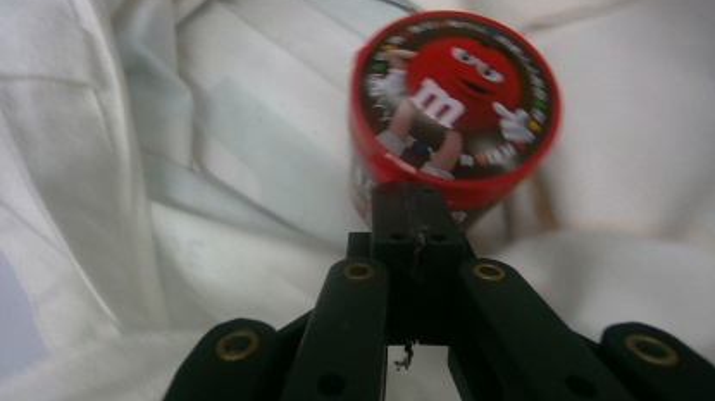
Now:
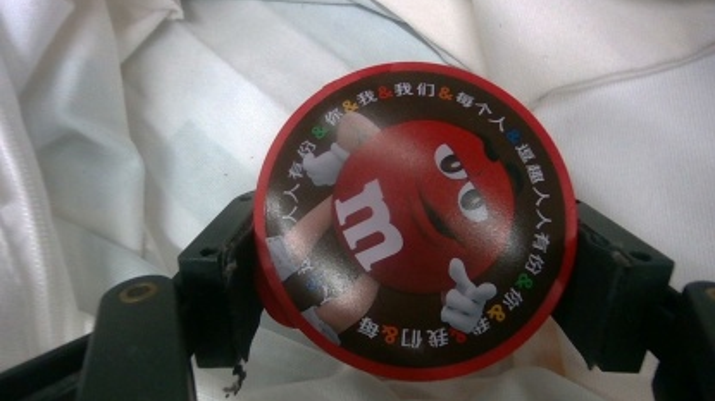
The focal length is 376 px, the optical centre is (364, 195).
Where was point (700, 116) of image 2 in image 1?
[640, 36]
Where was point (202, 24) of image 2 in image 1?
[239, 5]
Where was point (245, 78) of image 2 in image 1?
[276, 45]
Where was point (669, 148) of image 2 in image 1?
[621, 61]
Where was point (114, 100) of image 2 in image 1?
[171, 48]
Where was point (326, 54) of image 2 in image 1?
[344, 29]
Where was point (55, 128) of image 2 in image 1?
[130, 55]
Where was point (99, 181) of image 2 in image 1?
[157, 108]
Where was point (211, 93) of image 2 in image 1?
[246, 56]
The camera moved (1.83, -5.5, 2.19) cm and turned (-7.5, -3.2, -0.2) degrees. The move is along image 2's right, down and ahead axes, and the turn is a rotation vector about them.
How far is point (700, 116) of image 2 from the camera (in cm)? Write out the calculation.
Match in image 1: (640, 36)
Lens distortion: small
Corrected for the turn = (640, 36) rotated by (7.5, 3.2, 0.2) degrees = (696, -34)
Shift in y = -34 − 116 = -150 px
Pixels from centre = -34 − 195 = -229 px
Depth = (focal length × move down − pixels from centre × move ahead) / shift = (376 × (-5.5) − (-229) × 2.19) / (-150) = (-2068 − (-501.51)) / (-150) = -1566.49 / (-150) = 10.4 cm
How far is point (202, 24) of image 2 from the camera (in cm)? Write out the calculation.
Match in image 1: (239, 5)
Lens distortion: small
Corrected for the turn = (239, 5) rotated by (7.5, 3.2, 0.2) degrees = (254, -58)
Shift in y = -58 − 24 = -82 px
Pixels from centre = -58 − 195 = -253 px
Depth = (focal length × move down − pixels from centre × move ahead) / shift = (376 × (-5.5) − (-253) × 2.19) / (-82) = (-2068 − (-554.07)) / (-82) = -1513.93 / (-82) = 18.5 cm
